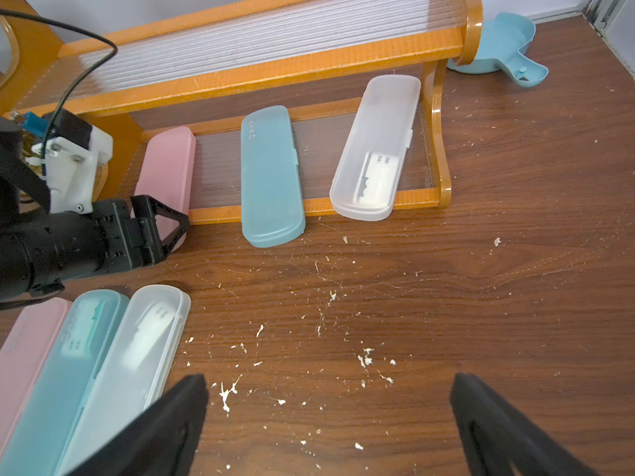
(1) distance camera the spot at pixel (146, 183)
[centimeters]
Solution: 40.7cm
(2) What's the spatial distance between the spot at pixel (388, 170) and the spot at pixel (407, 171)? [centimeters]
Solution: 4.9cm
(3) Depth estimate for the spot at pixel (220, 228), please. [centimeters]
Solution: 38.6cm
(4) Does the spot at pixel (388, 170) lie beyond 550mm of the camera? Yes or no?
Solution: no
